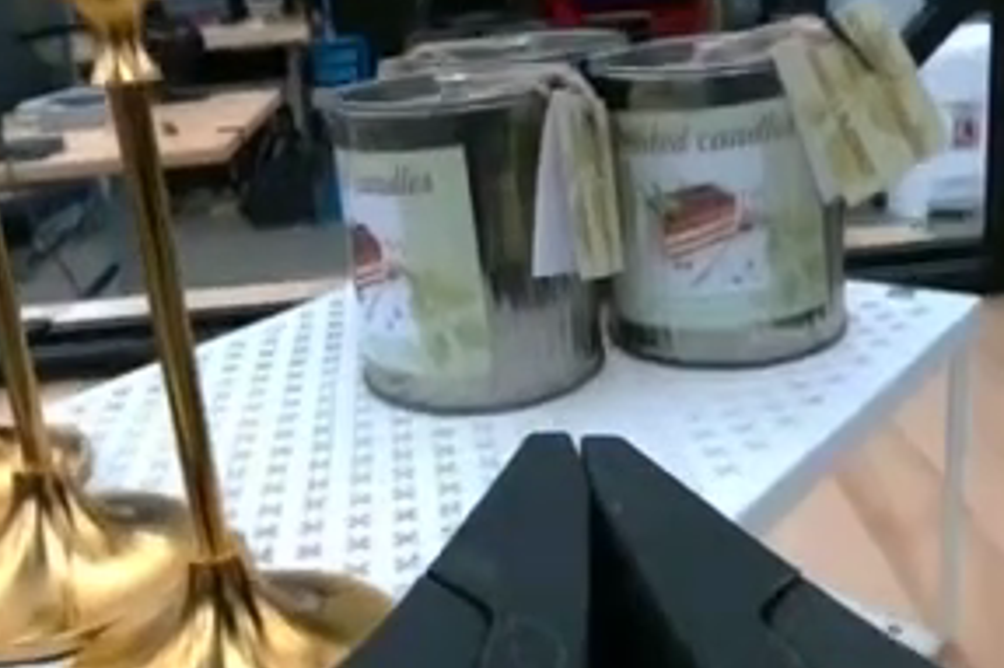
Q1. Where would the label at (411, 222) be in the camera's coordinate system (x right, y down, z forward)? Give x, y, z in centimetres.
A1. (-1.8, -2.2, 31.2)

